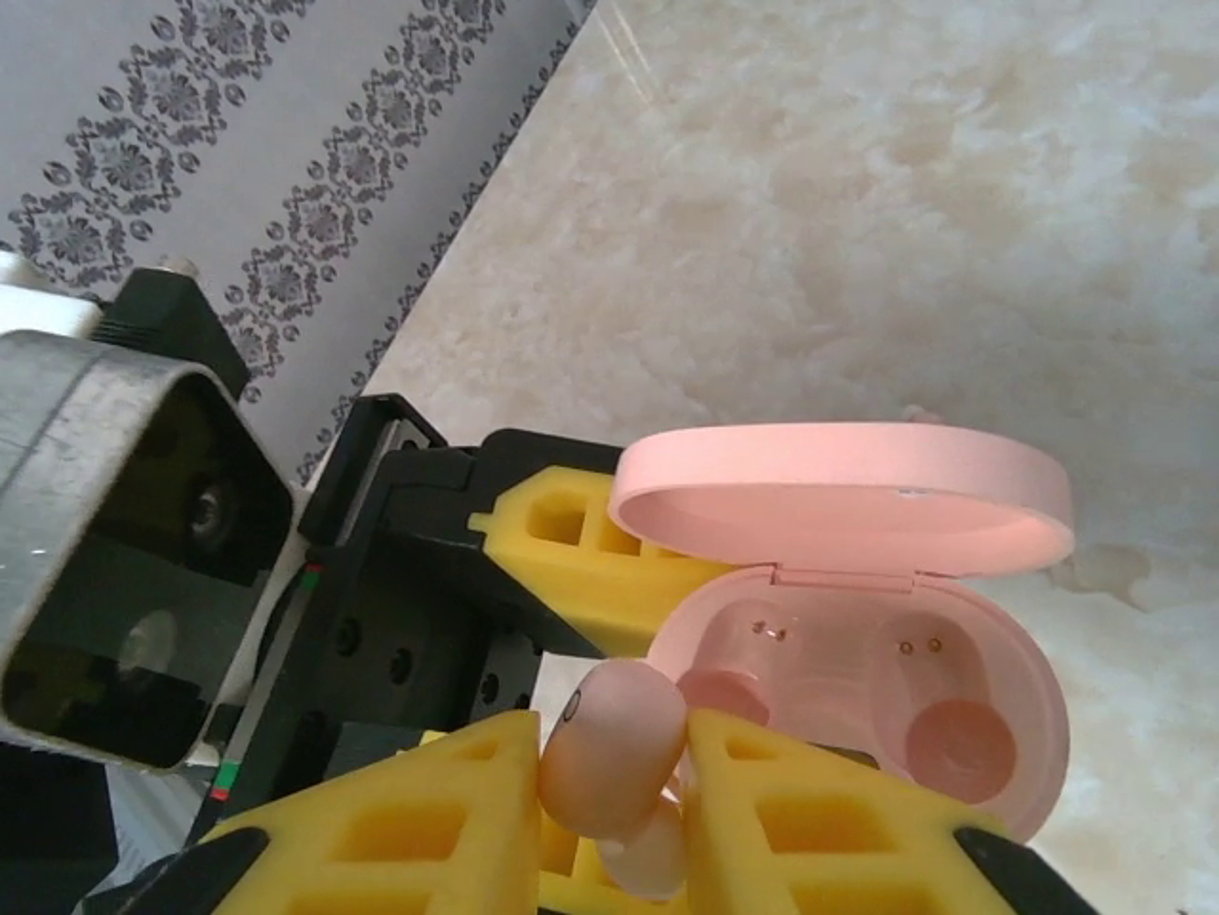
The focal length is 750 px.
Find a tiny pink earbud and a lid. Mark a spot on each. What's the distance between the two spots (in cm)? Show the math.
Tiny pink earbud: pixel (616, 744), depth ≈ 8.2 cm
Lid: pixel (976, 494), depth ≈ 7.9 cm
Difference in the image plane ≈ 4.7 cm
Depth difference = 8.2 − 7.9 = 0.3 cm
Straight-line distance = √(difference in the image plane² + depth difference²) = √(4.7² + 0.3²) = 4.7 cm
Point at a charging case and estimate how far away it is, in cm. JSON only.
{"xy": [844, 637], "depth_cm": 11.0}
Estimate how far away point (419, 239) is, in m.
0.694
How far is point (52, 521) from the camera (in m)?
0.071
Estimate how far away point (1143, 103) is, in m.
0.404
